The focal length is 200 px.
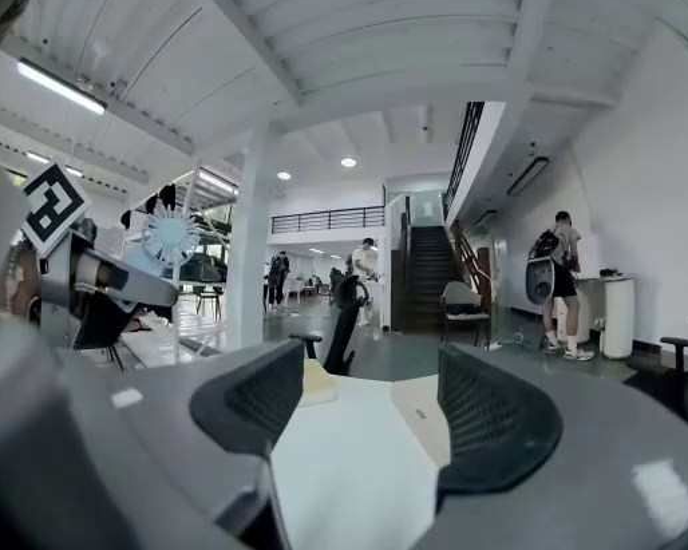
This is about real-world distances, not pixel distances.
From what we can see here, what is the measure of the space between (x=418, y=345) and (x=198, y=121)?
12.814 feet

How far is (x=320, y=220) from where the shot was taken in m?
4.965

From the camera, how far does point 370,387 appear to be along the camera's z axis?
611 mm

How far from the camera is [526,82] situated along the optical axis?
74.3 centimetres

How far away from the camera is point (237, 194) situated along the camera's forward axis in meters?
1.663

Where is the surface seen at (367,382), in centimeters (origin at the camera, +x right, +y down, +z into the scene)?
(7.1, 36.1, 64.6)

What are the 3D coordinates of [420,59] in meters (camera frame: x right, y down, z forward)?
(0.582, -1.736, 0.997)

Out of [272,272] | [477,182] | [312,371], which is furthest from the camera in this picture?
[272,272]

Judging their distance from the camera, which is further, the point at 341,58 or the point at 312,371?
the point at 341,58

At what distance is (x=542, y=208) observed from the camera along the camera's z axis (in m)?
2.259

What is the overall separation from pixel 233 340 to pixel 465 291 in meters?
2.363

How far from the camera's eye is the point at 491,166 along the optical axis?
201.1 cm

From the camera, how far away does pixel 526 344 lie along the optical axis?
1794 millimetres

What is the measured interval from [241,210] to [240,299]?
0.748 m

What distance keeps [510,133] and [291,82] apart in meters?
2.279

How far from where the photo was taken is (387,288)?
10.168 feet

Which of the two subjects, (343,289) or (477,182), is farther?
(477,182)
